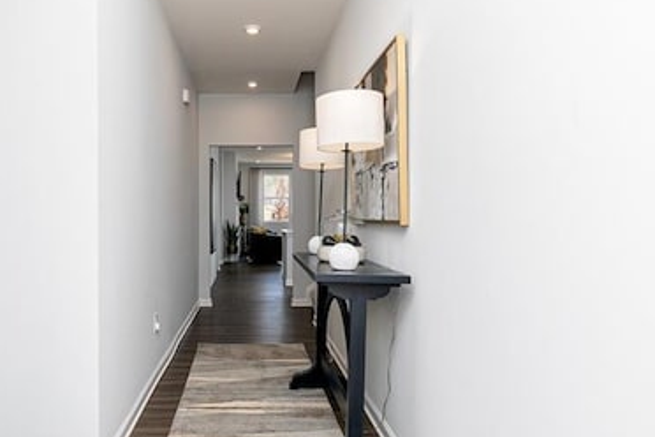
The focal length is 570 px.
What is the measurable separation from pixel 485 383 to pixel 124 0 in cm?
234

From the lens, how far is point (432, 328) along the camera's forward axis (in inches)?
85.7

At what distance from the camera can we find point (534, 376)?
145 cm

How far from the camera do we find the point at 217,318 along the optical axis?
232 inches

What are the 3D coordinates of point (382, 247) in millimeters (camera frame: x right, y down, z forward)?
(267, 146, 2981)

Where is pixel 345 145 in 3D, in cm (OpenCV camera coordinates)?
(7, -33, 259)

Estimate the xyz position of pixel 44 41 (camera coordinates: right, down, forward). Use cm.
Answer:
(-114, -71, 216)

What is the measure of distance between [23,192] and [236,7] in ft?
7.85

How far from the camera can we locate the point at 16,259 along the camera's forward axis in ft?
7.14

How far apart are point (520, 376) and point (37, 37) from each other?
208 centimetres

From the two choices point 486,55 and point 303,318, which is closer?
point 486,55

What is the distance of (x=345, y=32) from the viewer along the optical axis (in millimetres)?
3993

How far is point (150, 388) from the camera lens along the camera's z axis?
338 cm

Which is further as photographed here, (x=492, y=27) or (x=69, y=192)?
(x=69, y=192)

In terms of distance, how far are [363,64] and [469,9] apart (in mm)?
1599

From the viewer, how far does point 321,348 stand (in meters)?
3.69

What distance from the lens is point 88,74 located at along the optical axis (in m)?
2.20

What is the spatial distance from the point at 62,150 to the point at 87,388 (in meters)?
0.97

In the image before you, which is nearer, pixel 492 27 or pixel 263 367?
pixel 492 27

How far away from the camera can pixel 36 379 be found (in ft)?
7.22

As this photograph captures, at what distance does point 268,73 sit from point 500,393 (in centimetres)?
488

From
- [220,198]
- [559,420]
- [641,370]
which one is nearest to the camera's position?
[641,370]

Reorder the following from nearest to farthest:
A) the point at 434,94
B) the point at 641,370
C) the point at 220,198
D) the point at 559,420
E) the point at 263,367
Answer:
1. the point at 641,370
2. the point at 559,420
3. the point at 434,94
4. the point at 263,367
5. the point at 220,198
